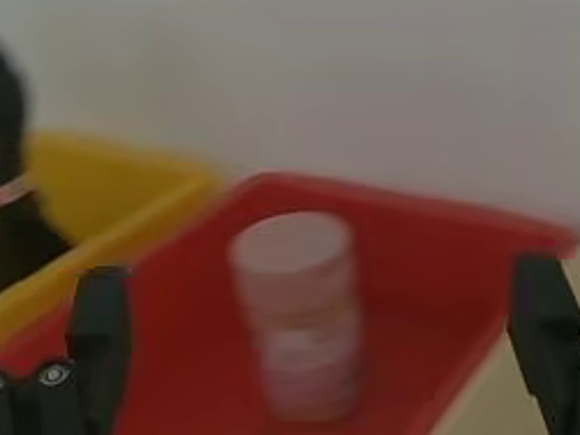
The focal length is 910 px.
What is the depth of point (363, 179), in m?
0.467
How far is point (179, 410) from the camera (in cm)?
41.2
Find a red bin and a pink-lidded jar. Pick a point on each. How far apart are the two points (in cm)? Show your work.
Red bin: at (195, 429), depth ≈ 39.9 cm
Pink-lidded jar: at (292, 264), depth ≈ 36.6 cm
Gap in the image plane ≈ 8.9 cm
Depth gap = 39.9 − 36.6 = 3.3 cm
Distance = √(gap in the image plane² + depth gap²) = √(8.9² + 3.3²) = 9.5 cm
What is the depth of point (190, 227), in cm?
43.3
